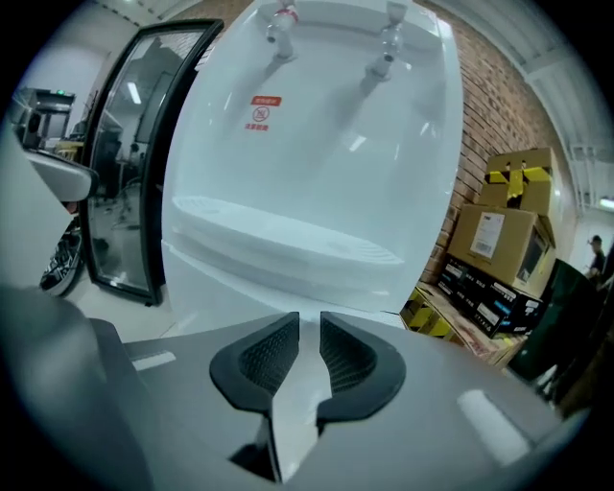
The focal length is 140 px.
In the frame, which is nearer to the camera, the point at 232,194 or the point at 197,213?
the point at 197,213

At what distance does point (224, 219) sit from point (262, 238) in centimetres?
4.3

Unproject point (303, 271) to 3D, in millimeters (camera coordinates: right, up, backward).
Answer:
(-4, -22, -107)

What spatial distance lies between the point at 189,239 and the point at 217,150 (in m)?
0.103

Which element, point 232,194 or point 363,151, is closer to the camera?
point 363,151

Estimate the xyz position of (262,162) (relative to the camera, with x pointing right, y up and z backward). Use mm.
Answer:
(-47, 80, -131)

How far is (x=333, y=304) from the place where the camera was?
0.402ft

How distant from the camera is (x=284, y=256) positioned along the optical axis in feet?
0.330

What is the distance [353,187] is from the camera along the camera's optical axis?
128mm

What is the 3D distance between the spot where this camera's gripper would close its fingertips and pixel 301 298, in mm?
20

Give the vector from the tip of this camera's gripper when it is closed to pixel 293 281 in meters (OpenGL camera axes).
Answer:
(-0.007, 0.018, -0.017)

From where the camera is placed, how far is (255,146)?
128 millimetres

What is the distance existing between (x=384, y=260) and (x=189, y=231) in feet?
0.585

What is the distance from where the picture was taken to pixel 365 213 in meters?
0.132

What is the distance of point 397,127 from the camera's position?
0.347ft

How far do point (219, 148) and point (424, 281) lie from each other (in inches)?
31.83

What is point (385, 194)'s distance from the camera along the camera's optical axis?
0.124m

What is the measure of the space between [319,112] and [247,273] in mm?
171

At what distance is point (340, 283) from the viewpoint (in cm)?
11.4

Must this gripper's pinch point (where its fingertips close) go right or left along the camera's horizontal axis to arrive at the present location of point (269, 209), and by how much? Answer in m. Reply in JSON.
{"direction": "left", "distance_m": 0.034}

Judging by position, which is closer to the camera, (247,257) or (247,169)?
(247,257)

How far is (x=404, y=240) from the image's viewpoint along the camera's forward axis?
12.0cm

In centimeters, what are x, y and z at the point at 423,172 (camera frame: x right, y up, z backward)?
(10.6, 6.5, -10.5)

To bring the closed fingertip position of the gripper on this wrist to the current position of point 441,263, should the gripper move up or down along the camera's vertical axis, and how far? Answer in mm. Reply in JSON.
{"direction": "down", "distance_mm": 45}

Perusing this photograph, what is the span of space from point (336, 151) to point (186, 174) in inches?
6.23
